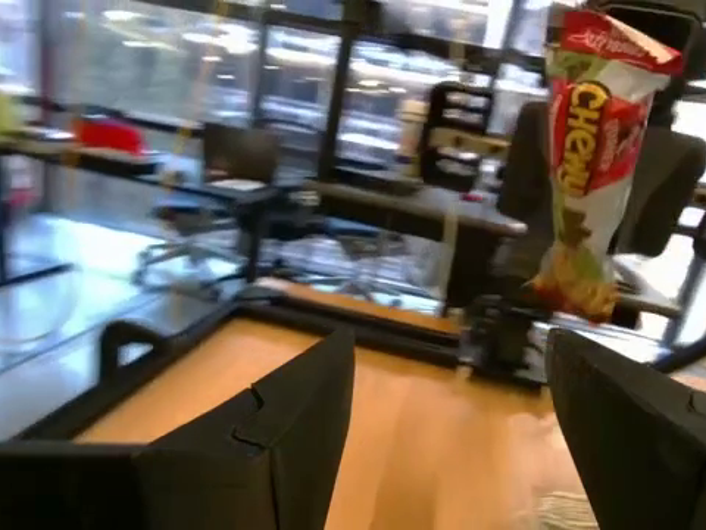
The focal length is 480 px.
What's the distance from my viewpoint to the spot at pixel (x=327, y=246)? Approximately 293 centimeters.
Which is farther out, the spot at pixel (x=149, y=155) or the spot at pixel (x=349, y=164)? The spot at pixel (x=149, y=155).
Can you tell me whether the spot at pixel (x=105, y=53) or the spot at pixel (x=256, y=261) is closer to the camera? The spot at pixel (x=256, y=261).
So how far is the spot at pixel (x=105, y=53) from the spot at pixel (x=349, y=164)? Approximately 314 centimeters.
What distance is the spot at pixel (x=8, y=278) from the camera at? Approximately 270 centimeters.
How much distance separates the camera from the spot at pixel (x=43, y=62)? Approximately 349 centimeters.
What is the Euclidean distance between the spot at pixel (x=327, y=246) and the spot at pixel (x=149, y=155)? Approximately 112 centimeters.
